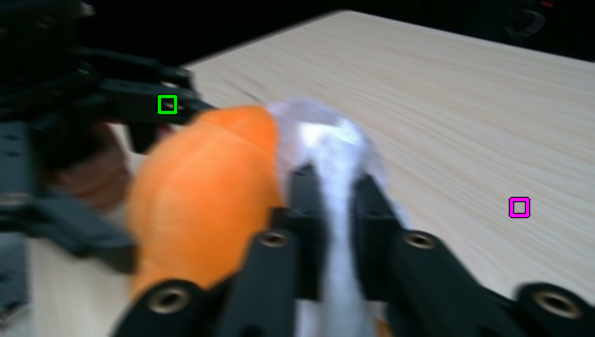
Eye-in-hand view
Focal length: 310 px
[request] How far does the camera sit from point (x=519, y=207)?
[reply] About 0.225 m
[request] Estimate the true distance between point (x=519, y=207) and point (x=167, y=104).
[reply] About 0.253 m
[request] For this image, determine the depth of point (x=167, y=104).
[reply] About 0.175 m
